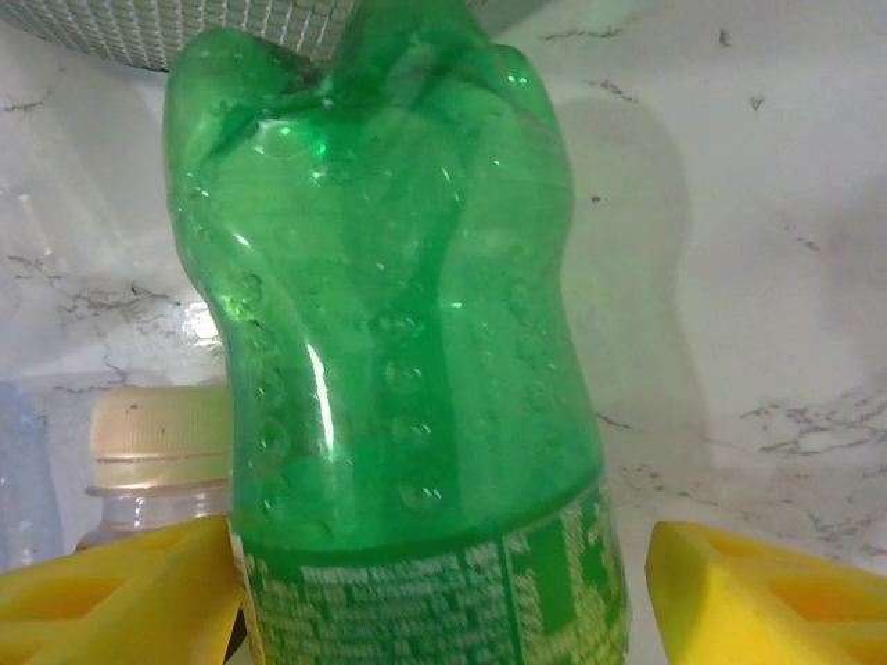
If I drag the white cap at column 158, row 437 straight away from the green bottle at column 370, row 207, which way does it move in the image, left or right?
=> Left.
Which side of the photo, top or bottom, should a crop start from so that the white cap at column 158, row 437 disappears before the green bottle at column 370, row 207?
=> Bottom.
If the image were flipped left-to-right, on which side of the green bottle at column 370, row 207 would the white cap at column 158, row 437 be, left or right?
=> Right.
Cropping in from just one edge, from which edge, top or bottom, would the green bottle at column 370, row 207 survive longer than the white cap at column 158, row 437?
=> Bottom.
